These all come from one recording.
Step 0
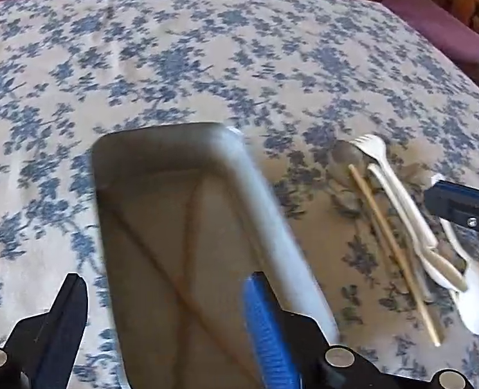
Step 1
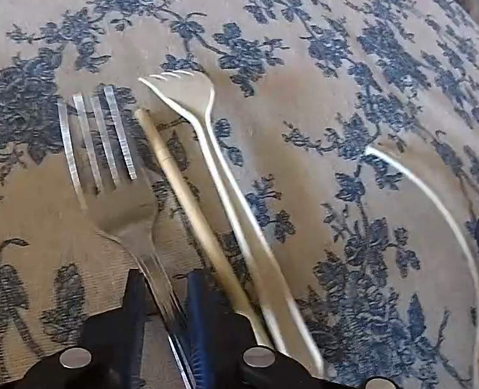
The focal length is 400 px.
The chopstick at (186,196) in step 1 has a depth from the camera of 14.4 centimeters.
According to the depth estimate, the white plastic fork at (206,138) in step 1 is 14.8 centimeters from the camera.
